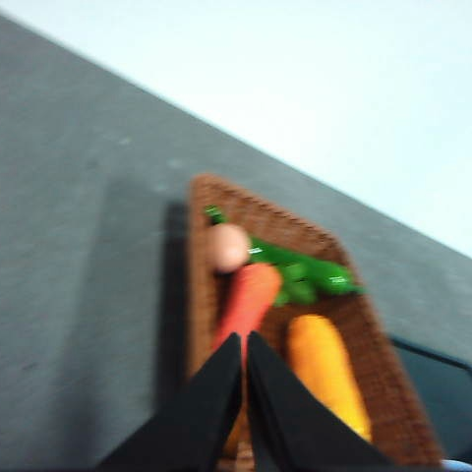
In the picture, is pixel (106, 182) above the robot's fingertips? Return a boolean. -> True.
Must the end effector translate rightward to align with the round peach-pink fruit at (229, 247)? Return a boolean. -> False
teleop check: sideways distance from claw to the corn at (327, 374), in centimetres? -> Right by 6.0 cm.
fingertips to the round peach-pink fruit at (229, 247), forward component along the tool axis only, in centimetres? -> 26.5 cm.
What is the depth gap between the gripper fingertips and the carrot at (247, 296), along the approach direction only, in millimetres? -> 216 mm.
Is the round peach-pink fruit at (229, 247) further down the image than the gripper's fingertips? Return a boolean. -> False.
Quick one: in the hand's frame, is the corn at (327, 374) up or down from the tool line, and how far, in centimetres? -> Down by 14.0 cm.
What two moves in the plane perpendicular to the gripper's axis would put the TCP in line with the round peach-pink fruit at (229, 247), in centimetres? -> Left by 1.4 cm, down by 7.7 cm.
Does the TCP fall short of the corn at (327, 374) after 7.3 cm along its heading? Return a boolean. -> True
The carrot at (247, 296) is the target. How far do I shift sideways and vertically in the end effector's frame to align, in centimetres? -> Right by 0.1 cm, down by 10.0 cm.
